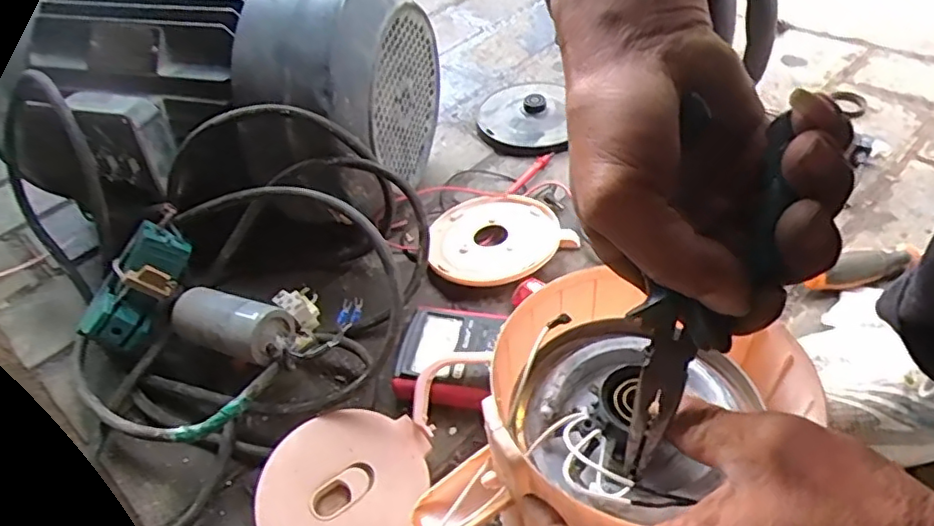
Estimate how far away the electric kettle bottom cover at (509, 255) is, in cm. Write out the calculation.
Edges: (429, 248), (580, 238)
Real span ≈ 15.8 cm
Apparent span = √((580 - 429)² + (248 - 238)²) = 151 px
Focal length ≈ 610 px
Depth = focal length · real span / apparent span = 610 · 15.8 / 151 = 63.8 cm
